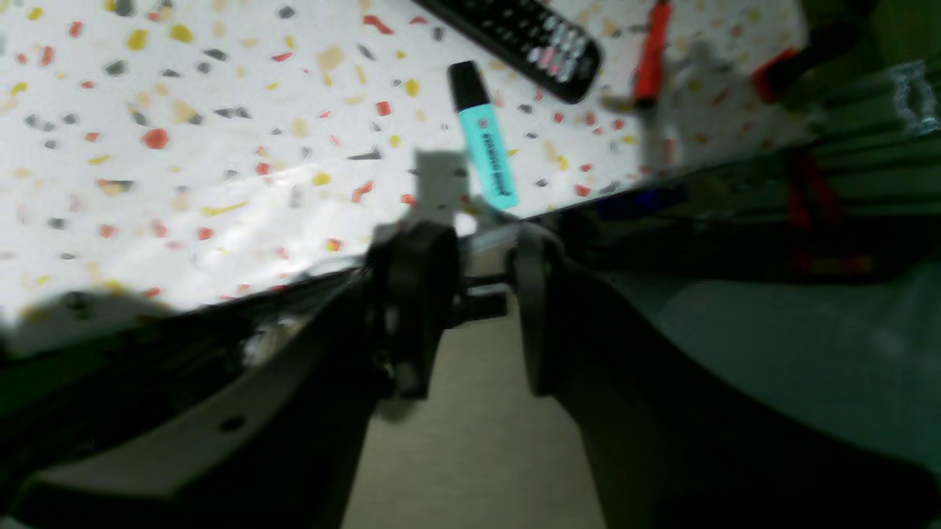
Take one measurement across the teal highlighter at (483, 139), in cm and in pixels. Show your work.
Real size ≈ 10.6 cm
Edges: (462, 62), (503, 209)
Apparent size = √((503 - 462)² + (209 - 62)²) = 153 px
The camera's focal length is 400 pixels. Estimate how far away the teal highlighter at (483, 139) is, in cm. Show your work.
Depth = focal length · real size / apparent size = 400 · 10.6 / 153 = 27.7 cm
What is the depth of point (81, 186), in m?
0.226
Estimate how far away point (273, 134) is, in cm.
25.8
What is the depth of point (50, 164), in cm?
22.1
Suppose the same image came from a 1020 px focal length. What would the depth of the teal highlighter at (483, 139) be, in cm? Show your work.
Depth = focal length · real size / apparent size = 1020 · 10.6 / 153 = 70.7 cm
